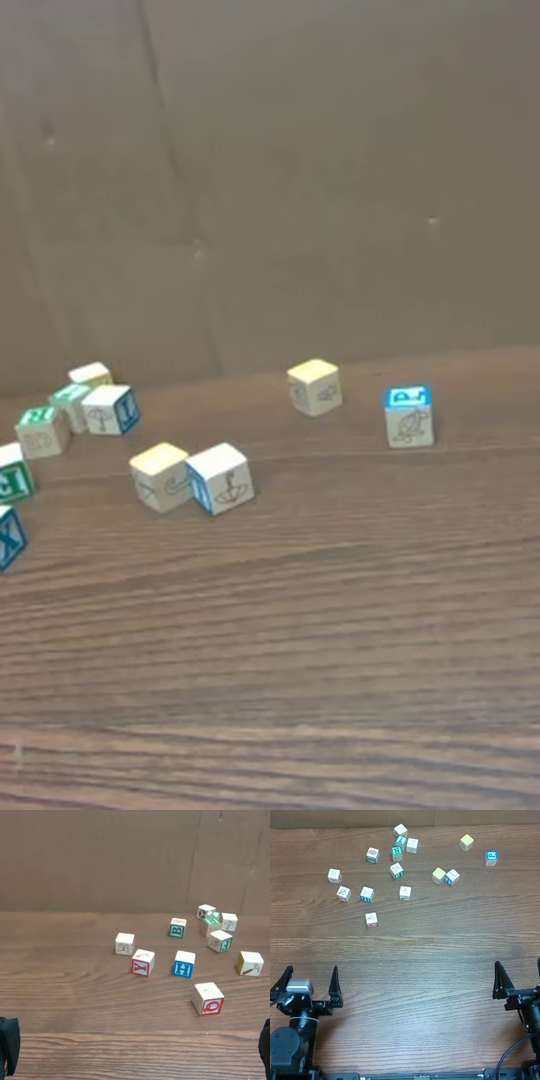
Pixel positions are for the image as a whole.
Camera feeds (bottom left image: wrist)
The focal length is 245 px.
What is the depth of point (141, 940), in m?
0.494
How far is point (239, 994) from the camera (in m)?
0.364
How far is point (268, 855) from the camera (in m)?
0.566
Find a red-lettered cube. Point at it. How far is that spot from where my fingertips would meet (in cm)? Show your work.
Where the fingertips would meet: pixel (128, 1031), depth ≈ 9.5 cm
Red-lettered cube: pixel (208, 998), depth ≈ 31.2 cm
Ahead = object depth - fingertip depth = 31.2 - 9.5 = 21.7 cm
Right of the fingertips ≈ 10.1 cm
Down from the fingertips ≈ 3.4 cm
Total distance = √(ahead² + right² + down²) = √(21.7² + 10.1² + 3.4²) = 24.2 cm
